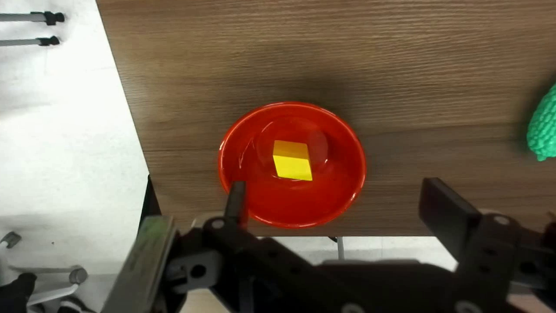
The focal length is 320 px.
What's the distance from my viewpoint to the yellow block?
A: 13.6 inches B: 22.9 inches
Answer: A
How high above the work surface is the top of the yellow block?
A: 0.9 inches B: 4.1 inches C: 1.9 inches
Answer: C
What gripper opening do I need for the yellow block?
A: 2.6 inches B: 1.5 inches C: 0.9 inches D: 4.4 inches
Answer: B
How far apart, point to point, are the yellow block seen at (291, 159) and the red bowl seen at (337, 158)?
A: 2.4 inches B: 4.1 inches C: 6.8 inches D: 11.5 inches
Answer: A
